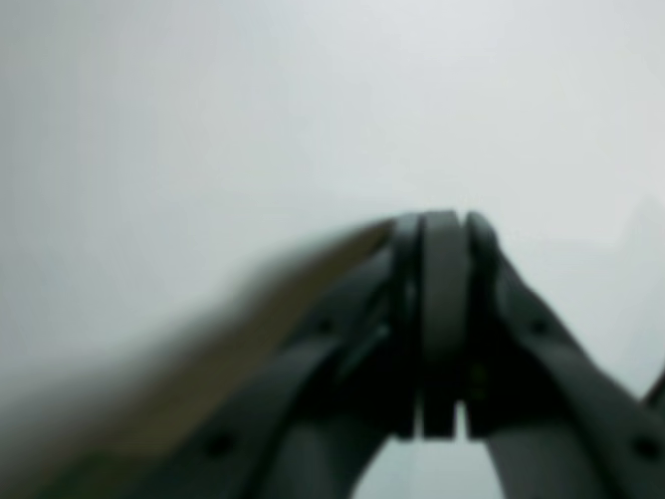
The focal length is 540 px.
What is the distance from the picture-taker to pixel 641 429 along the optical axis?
0.194 feet

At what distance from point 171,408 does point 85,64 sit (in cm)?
6.5

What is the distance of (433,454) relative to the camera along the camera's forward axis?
14.3 cm

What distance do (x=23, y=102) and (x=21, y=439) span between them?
0.060 metres

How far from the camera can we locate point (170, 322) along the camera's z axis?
11.0cm

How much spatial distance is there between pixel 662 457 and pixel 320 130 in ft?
0.263

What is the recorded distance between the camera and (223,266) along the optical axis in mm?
110

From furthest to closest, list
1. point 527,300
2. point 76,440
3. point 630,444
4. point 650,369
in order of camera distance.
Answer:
point 650,369
point 76,440
point 527,300
point 630,444

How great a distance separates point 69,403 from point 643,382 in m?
0.164

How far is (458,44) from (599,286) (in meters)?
0.082

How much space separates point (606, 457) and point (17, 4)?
0.101 meters

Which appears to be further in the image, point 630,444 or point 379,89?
point 379,89

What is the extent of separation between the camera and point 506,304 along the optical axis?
0.280ft

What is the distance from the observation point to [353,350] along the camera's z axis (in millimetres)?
82

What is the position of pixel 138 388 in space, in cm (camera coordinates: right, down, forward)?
(-3.7, 2.7, 11.3)

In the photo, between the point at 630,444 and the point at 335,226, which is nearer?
the point at 630,444

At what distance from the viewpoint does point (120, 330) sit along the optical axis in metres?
0.108

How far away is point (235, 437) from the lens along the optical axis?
0.217 ft

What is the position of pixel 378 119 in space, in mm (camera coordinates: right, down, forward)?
(10, -26, 110)

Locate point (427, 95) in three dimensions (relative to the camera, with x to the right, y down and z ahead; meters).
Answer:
(0.020, -0.032, 0.112)

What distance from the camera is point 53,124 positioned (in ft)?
0.308

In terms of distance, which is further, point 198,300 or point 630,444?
point 198,300

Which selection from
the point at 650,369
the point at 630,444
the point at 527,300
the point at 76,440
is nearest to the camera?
the point at 630,444
